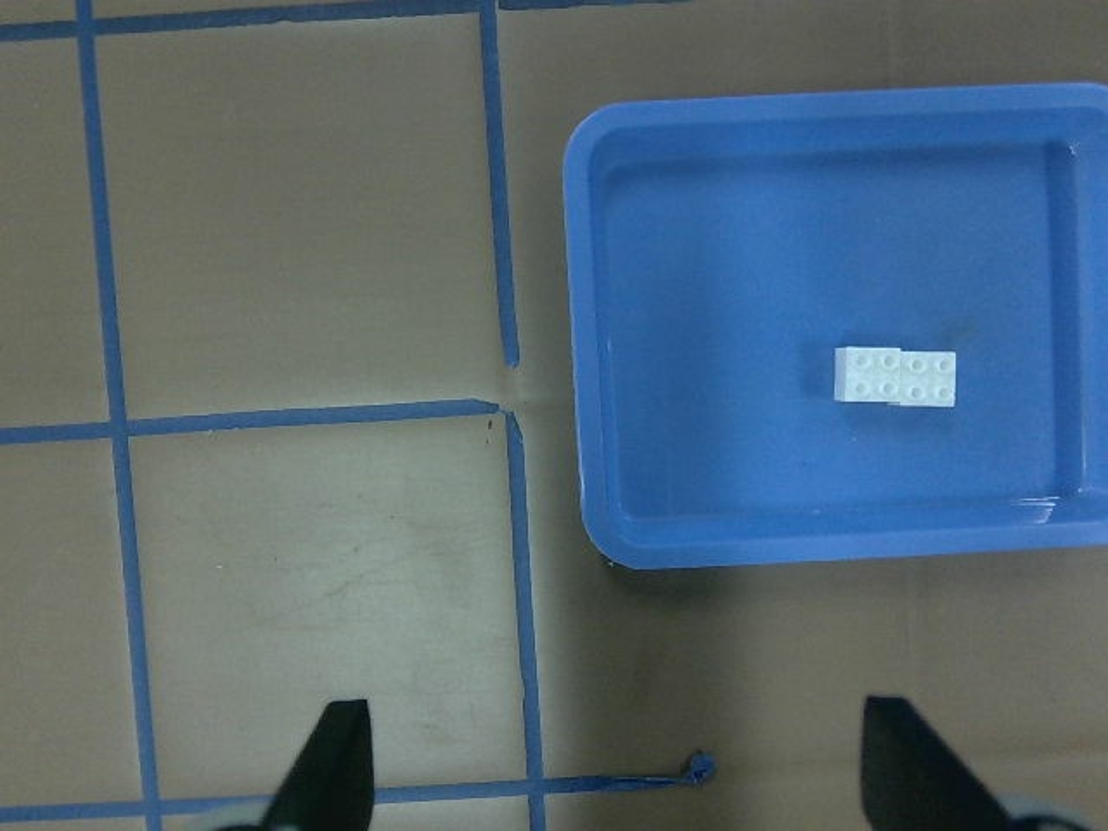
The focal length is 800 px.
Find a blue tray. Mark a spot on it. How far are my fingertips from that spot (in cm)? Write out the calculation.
Where the fingertips would meet: pixel (620, 706), depth ≈ 16.0 cm
Blue tray: pixel (752, 234), depth ≈ 48.8 cm
Ahead = object depth - fingertip depth = 48.8 - 16.0 = 32.8 cm
Right of the fingertips ≈ 10.5 cm
Down from the fingertips ≈ -17.0 cm
Straight-line distance = √(ahead² + right² + down²) = √(32.8² + 10.5² + (-17.0)²) = 38.4 cm
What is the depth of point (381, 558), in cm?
49.8
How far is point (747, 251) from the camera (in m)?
0.488
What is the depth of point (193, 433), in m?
0.495
